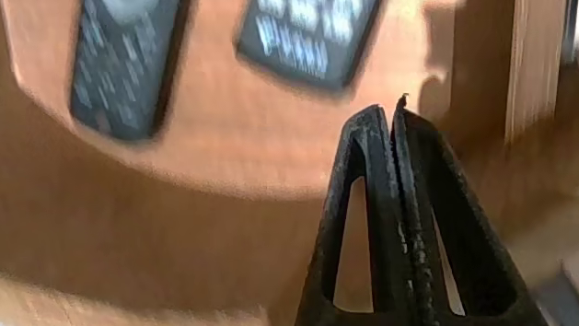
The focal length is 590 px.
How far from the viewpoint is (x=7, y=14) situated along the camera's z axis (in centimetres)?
30.2

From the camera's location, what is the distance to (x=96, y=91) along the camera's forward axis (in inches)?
11.01

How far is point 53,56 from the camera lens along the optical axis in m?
0.30

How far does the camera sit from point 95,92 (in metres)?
0.28

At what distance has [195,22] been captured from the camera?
26.0 cm

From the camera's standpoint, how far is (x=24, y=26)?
0.30 meters

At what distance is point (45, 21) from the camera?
0.968 feet
